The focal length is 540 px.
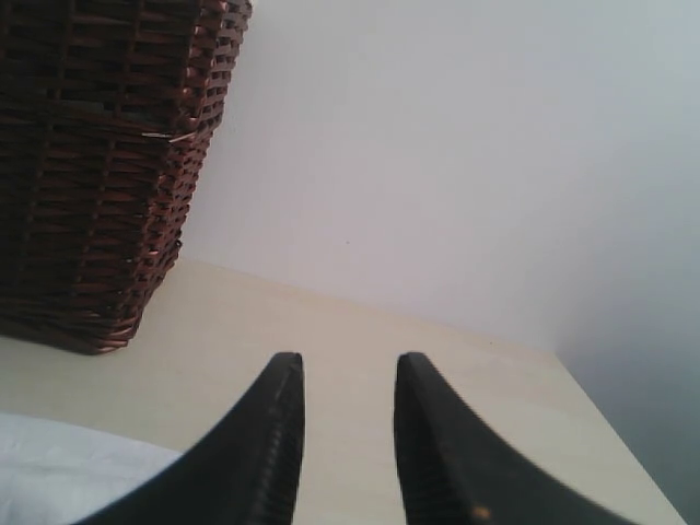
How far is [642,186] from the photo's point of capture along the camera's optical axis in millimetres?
662

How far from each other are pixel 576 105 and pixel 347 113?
264 millimetres

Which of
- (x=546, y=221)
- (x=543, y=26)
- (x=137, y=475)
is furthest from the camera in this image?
(x=546, y=221)

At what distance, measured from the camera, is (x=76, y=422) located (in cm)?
37.8

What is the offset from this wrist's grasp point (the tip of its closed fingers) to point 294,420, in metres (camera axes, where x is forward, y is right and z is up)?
(-0.018, -0.010, -0.002)

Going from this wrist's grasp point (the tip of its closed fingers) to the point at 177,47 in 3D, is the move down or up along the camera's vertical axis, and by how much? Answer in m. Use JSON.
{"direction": "up", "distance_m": 0.164}

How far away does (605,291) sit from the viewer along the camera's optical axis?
71.4 centimetres

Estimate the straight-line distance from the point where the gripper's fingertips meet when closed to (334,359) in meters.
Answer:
0.448

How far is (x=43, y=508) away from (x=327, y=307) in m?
0.392

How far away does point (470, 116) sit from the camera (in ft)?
2.041

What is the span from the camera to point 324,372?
531 mm

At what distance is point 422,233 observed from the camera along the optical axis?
673mm

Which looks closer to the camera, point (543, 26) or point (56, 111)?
point (56, 111)

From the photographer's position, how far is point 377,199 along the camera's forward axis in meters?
0.654

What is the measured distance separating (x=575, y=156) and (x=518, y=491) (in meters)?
0.642

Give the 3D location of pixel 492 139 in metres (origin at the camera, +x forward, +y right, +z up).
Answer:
(0.633, 0.169, 0.119)

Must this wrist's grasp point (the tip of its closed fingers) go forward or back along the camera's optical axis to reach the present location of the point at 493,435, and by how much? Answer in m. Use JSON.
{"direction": "back", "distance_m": 0.036}

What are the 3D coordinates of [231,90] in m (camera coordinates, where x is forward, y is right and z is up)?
(0.600, -0.130, 0.168)

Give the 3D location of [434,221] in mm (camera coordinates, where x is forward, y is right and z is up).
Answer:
(668, 107, 25)

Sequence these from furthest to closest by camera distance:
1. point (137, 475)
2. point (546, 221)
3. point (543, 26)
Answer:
point (546, 221) > point (543, 26) > point (137, 475)

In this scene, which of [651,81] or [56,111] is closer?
[56,111]

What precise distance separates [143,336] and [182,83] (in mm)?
236

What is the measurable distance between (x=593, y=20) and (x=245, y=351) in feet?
1.667

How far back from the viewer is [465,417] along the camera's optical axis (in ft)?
0.292

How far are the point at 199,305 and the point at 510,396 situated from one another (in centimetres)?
35.6

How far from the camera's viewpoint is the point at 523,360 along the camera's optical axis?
0.705m

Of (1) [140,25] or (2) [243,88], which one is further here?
(2) [243,88]
